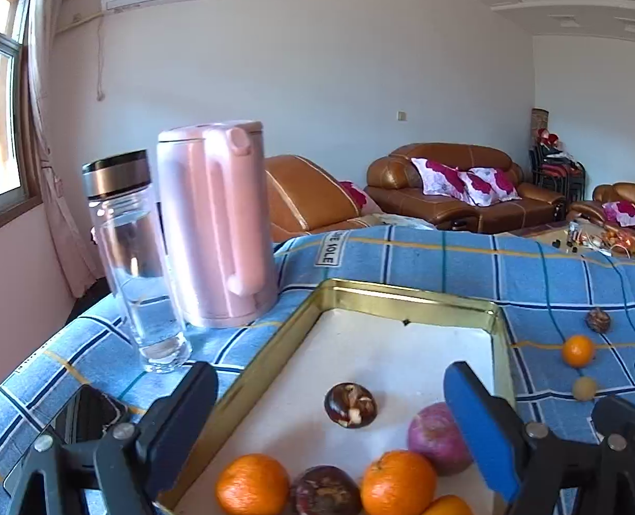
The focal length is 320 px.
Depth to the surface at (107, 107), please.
around 1.71 meters
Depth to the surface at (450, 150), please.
around 2.75 meters
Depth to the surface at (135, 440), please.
around 0.06 meters
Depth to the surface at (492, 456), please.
around 0.07 meters
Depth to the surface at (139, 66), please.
around 1.70 meters
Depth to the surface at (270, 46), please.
around 2.04 meters
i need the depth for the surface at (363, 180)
around 2.76 meters
